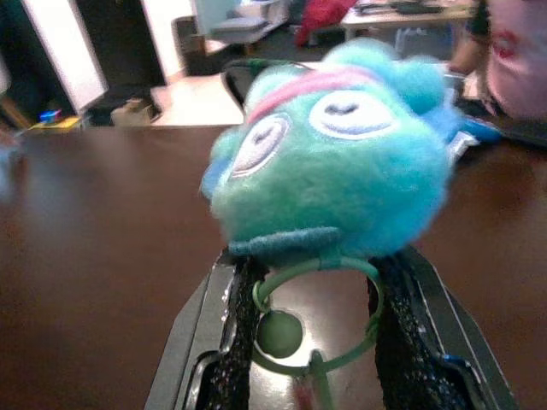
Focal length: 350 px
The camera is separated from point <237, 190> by 3 in.
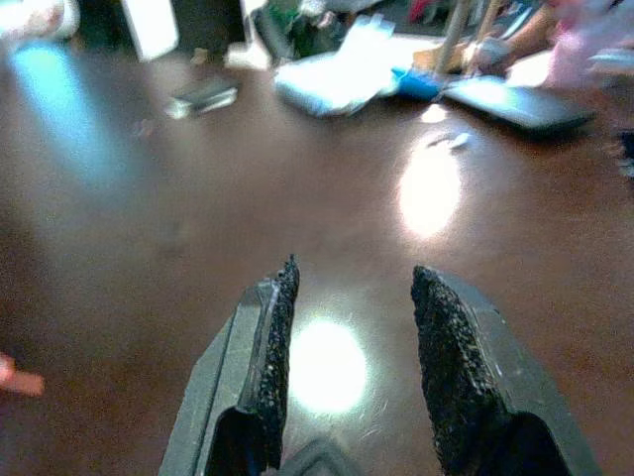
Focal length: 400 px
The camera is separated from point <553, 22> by 37 in.
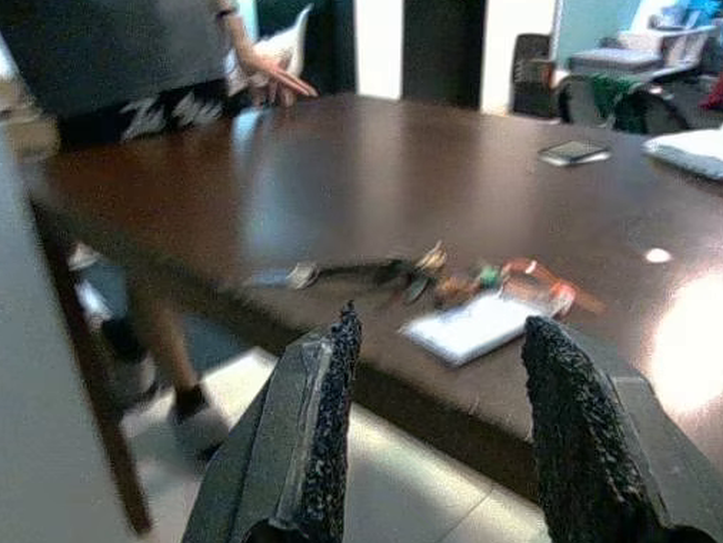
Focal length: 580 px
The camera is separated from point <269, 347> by 16 in.
